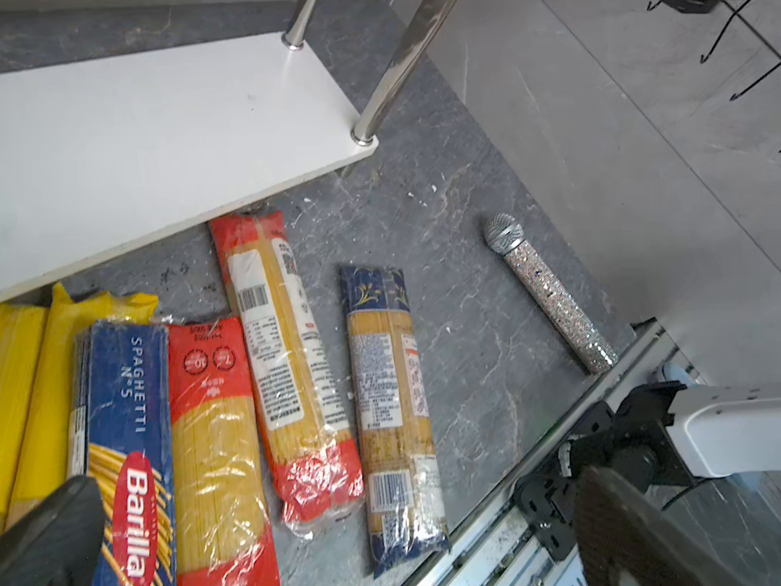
1. Does shifting the gripper leftward increase its distance from the red pack at pixel (228, 566)?
no
2. Should the robot move its gripper left or right to line up with the blue spaghetti box at pixel (121, 421)?
left
3. With respect to the red pack at pixel (228, 566), does the blue spaghetti box at pixel (121, 421) appear down or up in the frame?
up
